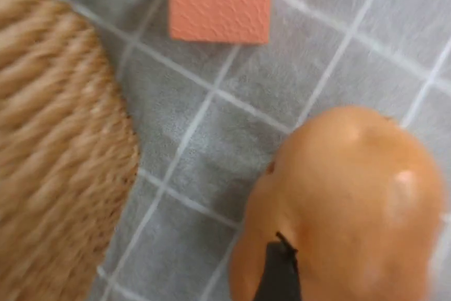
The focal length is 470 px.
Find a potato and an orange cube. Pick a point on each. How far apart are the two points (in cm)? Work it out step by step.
Potato: pixel (345, 210), depth ≈ 13.7 cm
Orange cube: pixel (220, 1), depth ≈ 15.6 cm
Difference in the image plane ≈ 7.7 cm
Depth difference = 15.6 - 13.7 = 1.9 cm
Total distance = √(difference in the image plane² + depth difference²) = √(7.7² + 1.9²) = 7.9 cm
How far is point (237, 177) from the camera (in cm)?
19.8
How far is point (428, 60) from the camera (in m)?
0.19
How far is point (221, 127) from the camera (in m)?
0.20
